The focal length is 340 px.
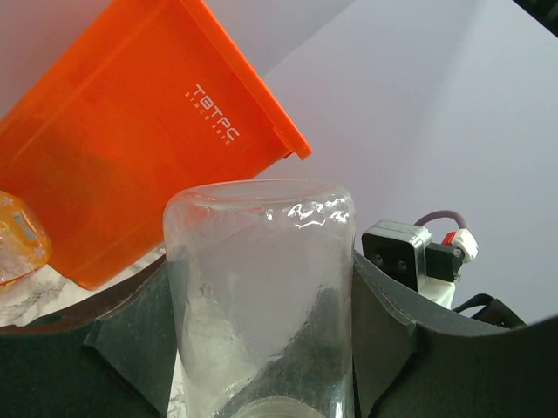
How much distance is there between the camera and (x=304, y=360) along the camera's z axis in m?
0.119

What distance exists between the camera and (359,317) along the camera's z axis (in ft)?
0.362

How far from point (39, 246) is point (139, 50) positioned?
251mm

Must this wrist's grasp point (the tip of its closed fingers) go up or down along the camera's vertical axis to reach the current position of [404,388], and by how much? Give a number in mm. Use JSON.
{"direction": "down", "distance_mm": 18}

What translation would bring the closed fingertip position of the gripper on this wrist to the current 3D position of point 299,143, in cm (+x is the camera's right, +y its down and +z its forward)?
(2.8, -10.5, 27.0)

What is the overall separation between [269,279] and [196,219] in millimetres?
31

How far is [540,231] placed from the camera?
70.5 centimetres

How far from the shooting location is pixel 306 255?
0.376ft

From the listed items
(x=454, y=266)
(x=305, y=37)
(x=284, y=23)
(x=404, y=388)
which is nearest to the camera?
(x=404, y=388)

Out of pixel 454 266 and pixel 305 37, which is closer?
pixel 454 266

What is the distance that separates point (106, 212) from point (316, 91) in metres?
0.593

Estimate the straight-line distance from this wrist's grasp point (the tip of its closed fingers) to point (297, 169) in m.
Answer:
0.700

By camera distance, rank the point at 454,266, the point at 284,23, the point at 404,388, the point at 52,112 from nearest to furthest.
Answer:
the point at 404,388, the point at 454,266, the point at 52,112, the point at 284,23

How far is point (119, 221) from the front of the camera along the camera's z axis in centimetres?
45.1

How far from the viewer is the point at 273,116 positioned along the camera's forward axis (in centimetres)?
40.2

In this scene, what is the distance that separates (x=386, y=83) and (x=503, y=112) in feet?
0.860

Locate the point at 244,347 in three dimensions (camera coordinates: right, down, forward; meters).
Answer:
(-0.013, 0.046, 0.115)

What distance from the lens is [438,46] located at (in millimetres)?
787

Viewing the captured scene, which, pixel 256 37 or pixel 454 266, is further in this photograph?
pixel 256 37

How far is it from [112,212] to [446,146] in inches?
27.08

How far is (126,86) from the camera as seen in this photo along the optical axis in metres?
0.387

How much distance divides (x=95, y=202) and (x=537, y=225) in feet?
2.697

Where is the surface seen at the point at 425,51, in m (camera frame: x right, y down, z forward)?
(0.335, -0.379, 0.793)

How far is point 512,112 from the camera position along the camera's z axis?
2.424 feet

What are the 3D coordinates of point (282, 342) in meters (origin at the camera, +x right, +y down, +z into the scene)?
(0.000, 0.044, 0.116)

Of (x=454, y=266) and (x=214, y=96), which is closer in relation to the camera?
(x=454, y=266)

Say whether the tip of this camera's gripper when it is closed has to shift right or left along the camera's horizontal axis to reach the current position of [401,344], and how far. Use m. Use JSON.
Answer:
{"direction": "right", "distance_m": 0.032}
